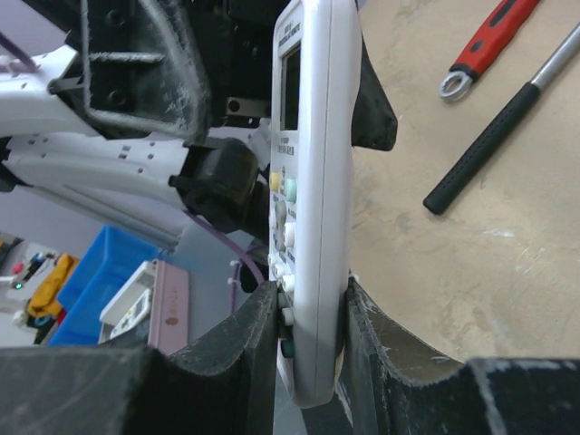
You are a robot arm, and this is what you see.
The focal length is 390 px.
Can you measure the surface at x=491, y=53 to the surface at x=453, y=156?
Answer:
Around 104 mm, point to point.
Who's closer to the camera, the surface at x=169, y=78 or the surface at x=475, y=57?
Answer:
the surface at x=169, y=78
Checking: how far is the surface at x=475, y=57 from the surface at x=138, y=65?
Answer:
That's roughly 312 mm.
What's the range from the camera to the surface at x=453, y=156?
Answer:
Somewhere near 343 mm.
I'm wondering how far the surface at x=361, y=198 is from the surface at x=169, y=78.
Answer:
Somewhere around 286 mm.
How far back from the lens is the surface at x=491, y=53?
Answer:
It's 349 mm away.
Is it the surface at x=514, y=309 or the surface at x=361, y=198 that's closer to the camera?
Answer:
The surface at x=514, y=309, it seems.
